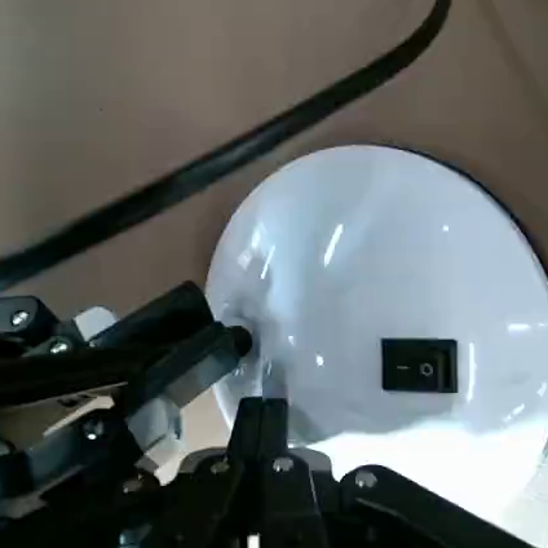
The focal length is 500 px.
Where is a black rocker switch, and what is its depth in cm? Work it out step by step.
Pixel: (419, 365)
Opposite edges: (381, 365), (456, 365)
Span in the image = 456 - 381 = 75 px
Actual span ~ 2.4 cm
Depth = focal length * actual span / span in the image = 500 * 2.4 / 75 = 16.0 cm
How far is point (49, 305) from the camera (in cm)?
30.1
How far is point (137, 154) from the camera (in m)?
0.254
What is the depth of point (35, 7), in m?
0.299
